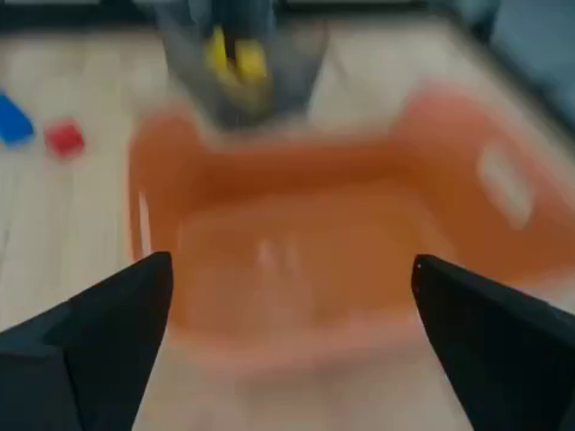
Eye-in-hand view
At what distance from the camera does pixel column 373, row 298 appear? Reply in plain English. The range from the camera to pixel column 373, row 298 is 31.3 centimetres.
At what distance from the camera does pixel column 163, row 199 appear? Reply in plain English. The range from the camera to pixel column 163, row 199 is 29.4 centimetres.
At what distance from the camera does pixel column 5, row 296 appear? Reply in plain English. The range from the camera to pixel column 5, row 296 is 28.6 centimetres.
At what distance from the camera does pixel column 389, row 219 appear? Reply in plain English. The range from the camera to pixel column 389, row 219 is 37.5 centimetres.
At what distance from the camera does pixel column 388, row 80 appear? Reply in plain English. The range from the camera to pixel column 388, row 80 is 53.5 centimetres.
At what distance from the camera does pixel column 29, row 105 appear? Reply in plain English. The range from the camera to pixel column 29, row 105 is 42.4 centimetres.
